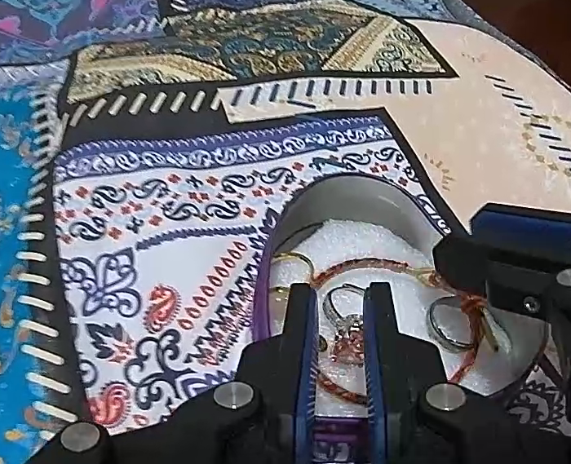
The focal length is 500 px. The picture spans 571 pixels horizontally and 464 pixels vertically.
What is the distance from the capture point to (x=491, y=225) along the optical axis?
0.138 meters

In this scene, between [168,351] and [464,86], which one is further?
[464,86]

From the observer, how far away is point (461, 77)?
0.984 feet

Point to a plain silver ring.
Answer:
(444, 320)

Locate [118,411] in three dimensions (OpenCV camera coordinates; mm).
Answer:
(-56, 60, 153)

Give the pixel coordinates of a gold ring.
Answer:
(300,258)

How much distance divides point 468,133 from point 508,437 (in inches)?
8.81

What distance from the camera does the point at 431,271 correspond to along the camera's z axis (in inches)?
6.80

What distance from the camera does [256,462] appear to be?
7.4cm

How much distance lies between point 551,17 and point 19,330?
2.042 m

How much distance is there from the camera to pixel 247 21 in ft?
1.152

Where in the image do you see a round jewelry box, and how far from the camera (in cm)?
(343, 196), 18.5 cm

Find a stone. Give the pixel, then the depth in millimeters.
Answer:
(347, 331), 153 millimeters

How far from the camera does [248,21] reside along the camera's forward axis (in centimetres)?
35.1

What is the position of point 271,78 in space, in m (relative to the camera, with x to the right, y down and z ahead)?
(-0.008, -0.081, 0.257)

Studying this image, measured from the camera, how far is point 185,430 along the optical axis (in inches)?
3.01

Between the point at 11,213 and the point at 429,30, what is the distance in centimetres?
29.9

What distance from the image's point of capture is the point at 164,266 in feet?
0.600

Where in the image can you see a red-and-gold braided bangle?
[367, 269]

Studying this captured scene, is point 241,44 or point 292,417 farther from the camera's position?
point 241,44

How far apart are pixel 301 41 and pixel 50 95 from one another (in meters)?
0.153

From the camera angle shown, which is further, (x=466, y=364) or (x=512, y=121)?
(x=512, y=121)
